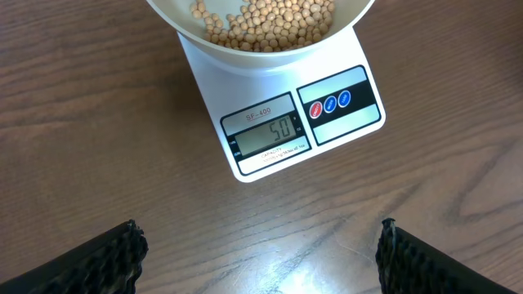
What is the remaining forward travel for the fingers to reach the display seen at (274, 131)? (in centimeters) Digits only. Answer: 14.9
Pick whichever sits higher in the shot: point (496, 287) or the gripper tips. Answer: the gripper tips
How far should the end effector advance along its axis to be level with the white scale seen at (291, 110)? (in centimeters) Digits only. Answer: 15.9
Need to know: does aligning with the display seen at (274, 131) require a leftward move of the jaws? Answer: no
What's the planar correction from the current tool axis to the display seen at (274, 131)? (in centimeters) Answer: right by 1.1, down by 2.0
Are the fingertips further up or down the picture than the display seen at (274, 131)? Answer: down
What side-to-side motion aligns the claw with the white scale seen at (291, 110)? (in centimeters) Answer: right by 2.6
